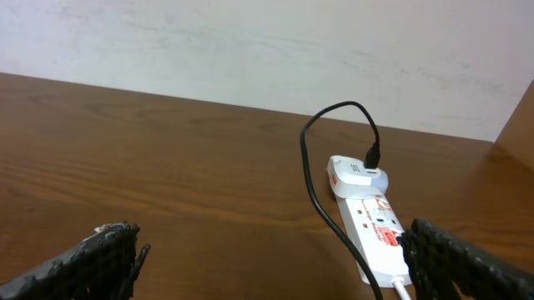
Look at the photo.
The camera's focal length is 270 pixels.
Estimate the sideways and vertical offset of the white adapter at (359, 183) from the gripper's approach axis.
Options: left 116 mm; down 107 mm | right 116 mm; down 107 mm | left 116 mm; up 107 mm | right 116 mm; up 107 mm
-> right 116 mm; down 107 mm
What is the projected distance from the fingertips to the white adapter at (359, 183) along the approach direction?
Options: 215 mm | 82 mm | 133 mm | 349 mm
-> 215 mm
